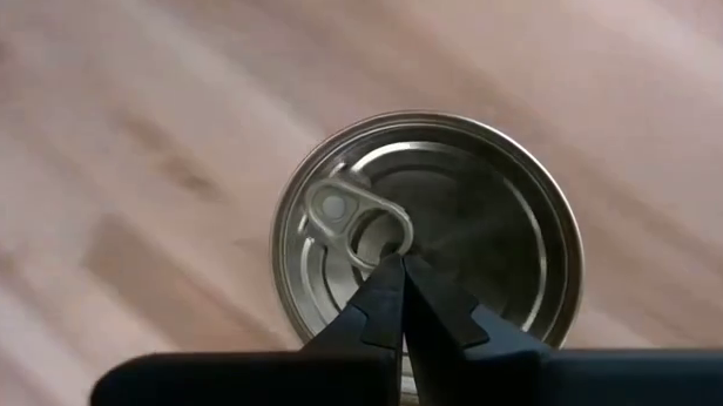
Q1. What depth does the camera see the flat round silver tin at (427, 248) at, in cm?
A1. Looks like 13.8 cm.

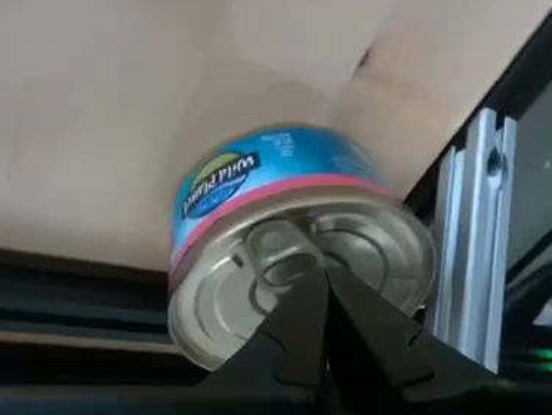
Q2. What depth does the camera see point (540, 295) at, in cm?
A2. Looks like 189.8 cm.

